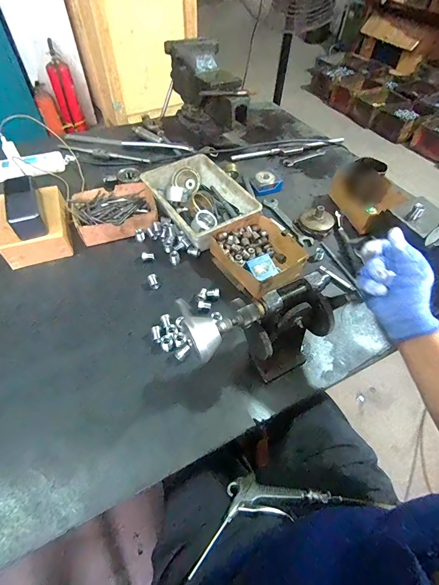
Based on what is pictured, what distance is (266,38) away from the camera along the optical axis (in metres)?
1.32

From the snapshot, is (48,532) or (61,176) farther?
(61,176)

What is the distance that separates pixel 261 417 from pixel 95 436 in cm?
23.9

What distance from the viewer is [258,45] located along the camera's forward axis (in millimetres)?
1367

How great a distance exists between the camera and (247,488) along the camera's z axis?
1.655 feet

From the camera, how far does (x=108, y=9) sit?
5.164 feet

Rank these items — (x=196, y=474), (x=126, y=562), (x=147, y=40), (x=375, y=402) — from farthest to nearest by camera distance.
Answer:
(x=147, y=40) > (x=375, y=402) > (x=126, y=562) > (x=196, y=474)

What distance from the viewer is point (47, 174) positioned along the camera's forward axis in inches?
30.40

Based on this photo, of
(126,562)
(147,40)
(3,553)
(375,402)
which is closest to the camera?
(3,553)

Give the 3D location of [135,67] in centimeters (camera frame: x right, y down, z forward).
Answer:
(-50.2, -134.6, 179.8)

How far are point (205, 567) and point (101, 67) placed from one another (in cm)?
228.8

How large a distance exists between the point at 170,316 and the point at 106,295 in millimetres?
139

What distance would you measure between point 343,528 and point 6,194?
31.79 inches

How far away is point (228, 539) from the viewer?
0.45 m

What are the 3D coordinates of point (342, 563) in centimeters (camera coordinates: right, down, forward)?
(16.4, 36.2, 40.3)

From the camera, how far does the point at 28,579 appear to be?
722mm

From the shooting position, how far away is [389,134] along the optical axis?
92.61 inches

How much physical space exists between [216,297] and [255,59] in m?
1.45

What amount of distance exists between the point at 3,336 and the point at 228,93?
0.80m

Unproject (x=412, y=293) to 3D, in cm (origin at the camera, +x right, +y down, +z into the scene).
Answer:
(22.5, 0.1, 35.1)

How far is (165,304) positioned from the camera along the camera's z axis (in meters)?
0.57

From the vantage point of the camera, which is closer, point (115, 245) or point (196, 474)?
point (196, 474)
